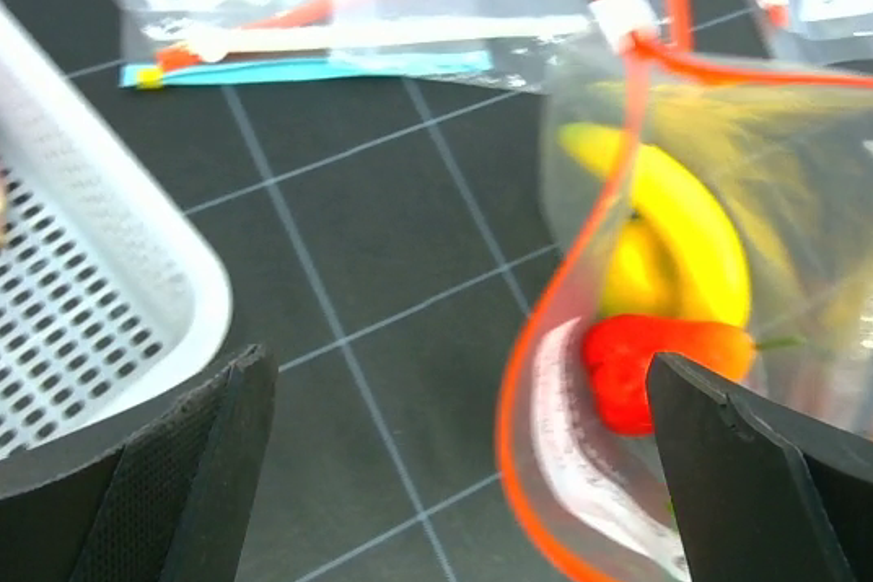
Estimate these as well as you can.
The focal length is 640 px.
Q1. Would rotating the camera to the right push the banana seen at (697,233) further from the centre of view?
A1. no

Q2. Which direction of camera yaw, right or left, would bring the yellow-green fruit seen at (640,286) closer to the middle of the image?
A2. right

